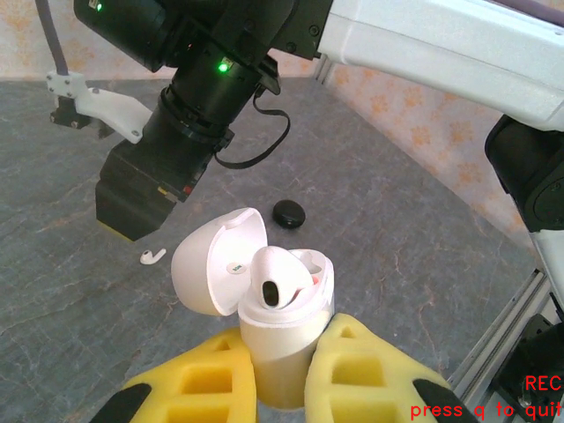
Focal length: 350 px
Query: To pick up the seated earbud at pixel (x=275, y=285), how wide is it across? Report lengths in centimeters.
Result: 1.2
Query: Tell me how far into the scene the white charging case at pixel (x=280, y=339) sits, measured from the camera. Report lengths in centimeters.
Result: 7.4
